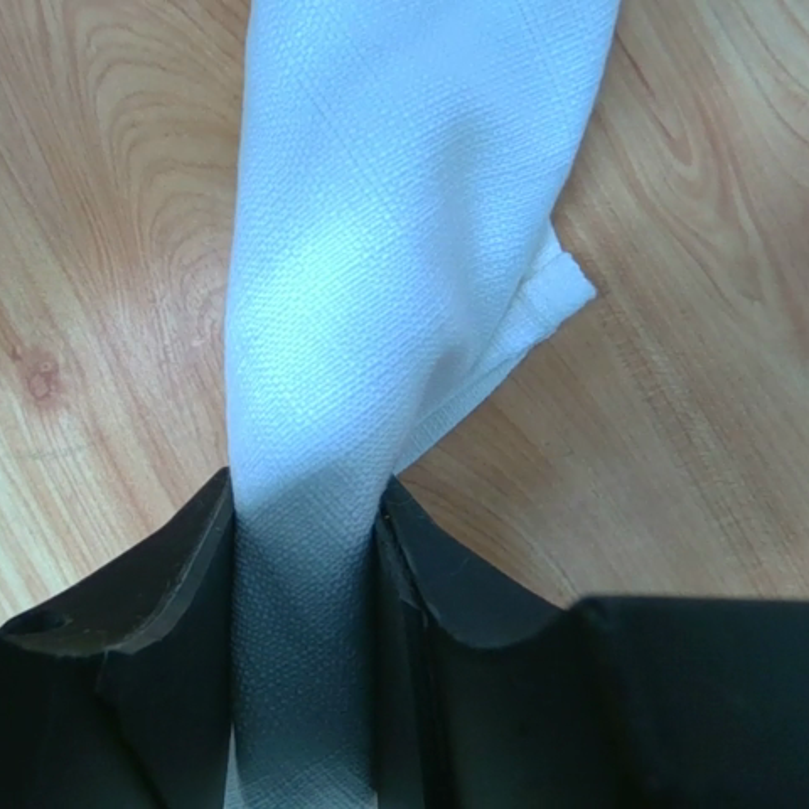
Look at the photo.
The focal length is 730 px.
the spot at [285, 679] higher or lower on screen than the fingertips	lower
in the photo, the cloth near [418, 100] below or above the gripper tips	above
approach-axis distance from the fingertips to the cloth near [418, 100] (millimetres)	22
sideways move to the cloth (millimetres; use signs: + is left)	-18
